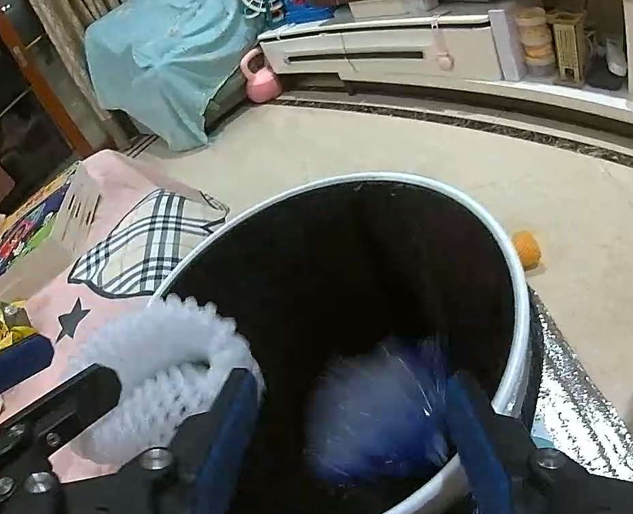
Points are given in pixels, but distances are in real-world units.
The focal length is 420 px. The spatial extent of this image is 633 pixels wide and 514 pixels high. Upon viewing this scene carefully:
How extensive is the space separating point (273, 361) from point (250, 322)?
0.030m

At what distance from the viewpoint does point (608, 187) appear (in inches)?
29.66

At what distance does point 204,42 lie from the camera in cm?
160.1

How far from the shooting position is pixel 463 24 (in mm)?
951

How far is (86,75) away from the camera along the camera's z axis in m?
2.065

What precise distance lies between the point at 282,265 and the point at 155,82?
1.717 m

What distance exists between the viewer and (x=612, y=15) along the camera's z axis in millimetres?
756

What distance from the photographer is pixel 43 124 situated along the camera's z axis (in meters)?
2.992

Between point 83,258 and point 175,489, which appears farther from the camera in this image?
point 83,258

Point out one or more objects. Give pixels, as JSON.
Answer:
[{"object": "blue plastic bag", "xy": [380, 408]}, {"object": "foam net", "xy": [162, 374]}]

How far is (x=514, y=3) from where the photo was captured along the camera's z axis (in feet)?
2.805

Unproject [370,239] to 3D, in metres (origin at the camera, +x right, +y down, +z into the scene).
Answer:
(0.032, -0.010, 0.249)

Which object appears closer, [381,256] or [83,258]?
[381,256]

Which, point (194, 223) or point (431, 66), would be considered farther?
point (431, 66)

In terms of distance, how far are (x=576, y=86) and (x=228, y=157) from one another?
1261 mm

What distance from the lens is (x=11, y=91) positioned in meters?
2.660

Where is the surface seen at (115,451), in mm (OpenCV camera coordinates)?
(-78, 73, 134)

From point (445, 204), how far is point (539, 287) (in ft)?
2.000
